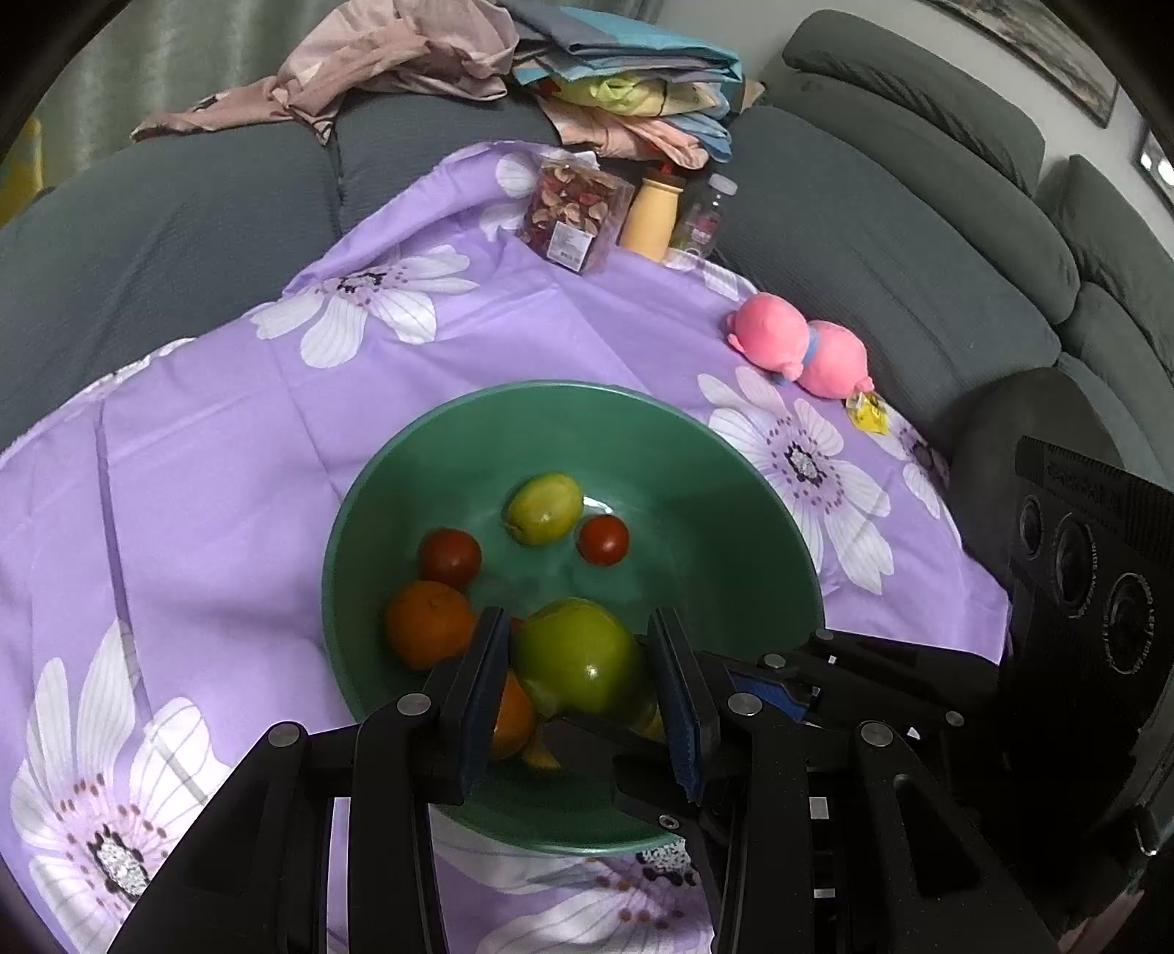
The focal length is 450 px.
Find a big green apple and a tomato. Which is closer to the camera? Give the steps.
Big green apple: at (588, 661), depth ≈ 10.4 cm
Tomato: at (450, 558), depth ≈ 21.1 cm
Depths: 10.4 < 21.1
Closer: big green apple
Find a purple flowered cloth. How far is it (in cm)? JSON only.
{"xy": [221, 478], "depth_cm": 21.6}
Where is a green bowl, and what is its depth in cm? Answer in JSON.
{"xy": [558, 393], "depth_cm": 22.0}
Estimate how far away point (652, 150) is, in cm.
47.7
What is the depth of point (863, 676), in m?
0.12
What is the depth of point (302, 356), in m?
0.29
